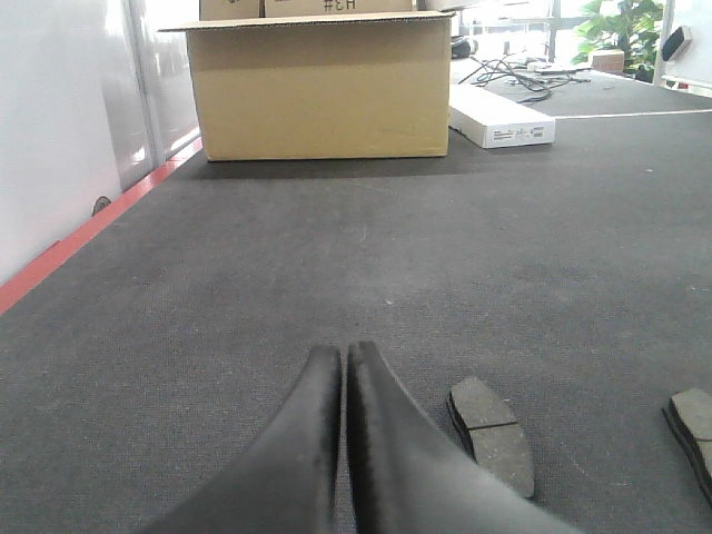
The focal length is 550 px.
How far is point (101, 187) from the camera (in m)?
0.923
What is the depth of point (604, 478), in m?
0.316
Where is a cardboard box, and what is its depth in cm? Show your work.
Location: (332, 86)
Edge pixels: (195, 92), (448, 83)
Size in the image = √((448 − 195)² + (92 − 83)²) = 253 px
True size ≈ 45.6 cm
Distance = focal length × true size ÷ size in the image = 550 × 45.6 ÷ 253 = 99.1 cm
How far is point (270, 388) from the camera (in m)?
0.404
